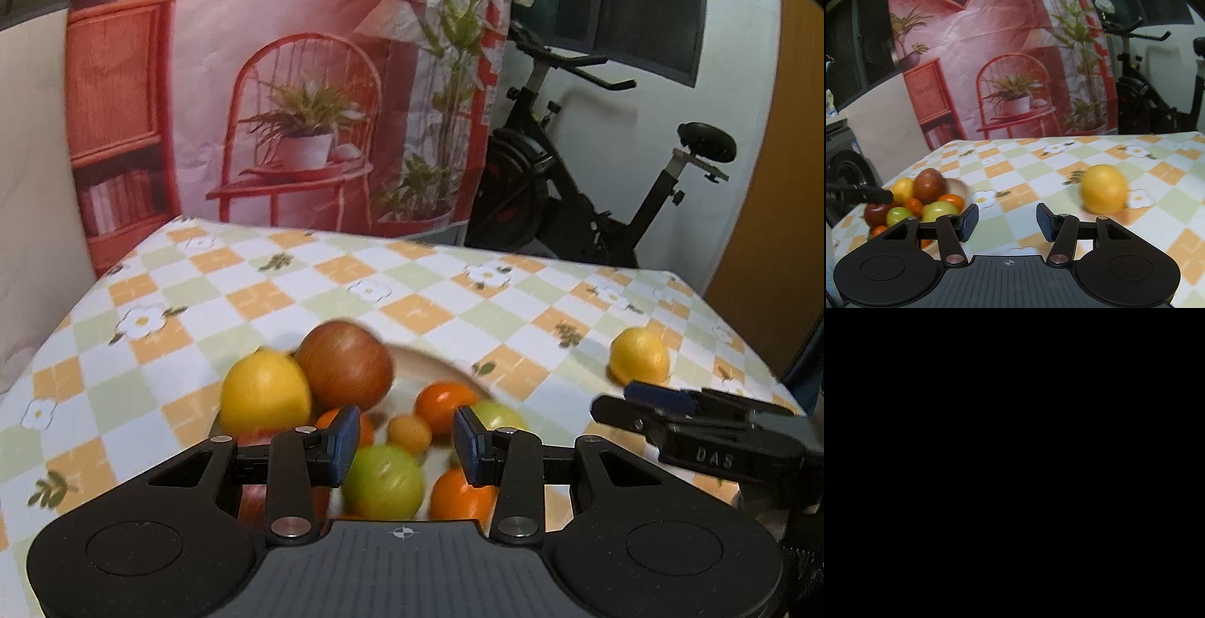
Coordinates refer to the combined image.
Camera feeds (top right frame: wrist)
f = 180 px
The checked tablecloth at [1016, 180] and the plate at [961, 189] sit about 9 centimetres from each other.
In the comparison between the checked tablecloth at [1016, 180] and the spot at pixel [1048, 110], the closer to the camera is the checked tablecloth at [1016, 180].
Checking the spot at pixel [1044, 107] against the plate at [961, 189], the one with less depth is the plate at [961, 189].
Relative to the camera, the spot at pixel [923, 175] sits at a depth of 27 centimetres.
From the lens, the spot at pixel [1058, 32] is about 77 centimetres away.
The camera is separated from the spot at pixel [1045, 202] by 23 centimetres.
